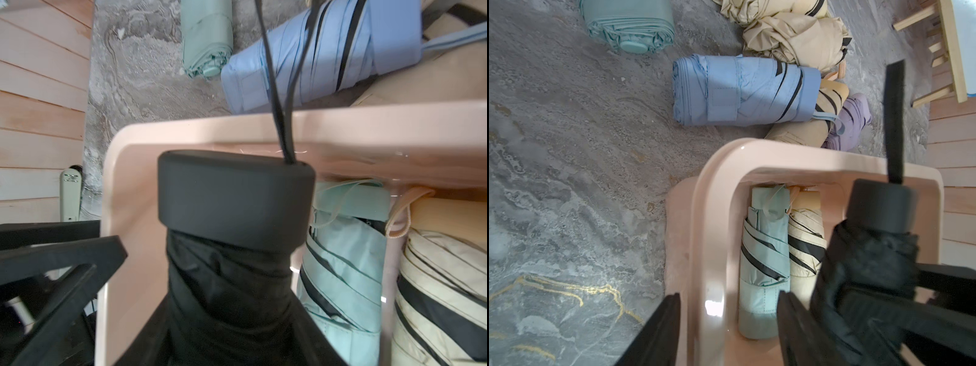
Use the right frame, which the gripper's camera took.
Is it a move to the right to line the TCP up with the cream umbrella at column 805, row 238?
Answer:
yes
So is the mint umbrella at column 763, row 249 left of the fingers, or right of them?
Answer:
right
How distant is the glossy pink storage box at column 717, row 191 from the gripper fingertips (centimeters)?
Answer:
4.7 cm
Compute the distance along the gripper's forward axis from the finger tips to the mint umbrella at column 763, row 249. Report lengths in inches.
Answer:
3.5 in
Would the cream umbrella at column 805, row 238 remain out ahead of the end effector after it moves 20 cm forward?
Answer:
no
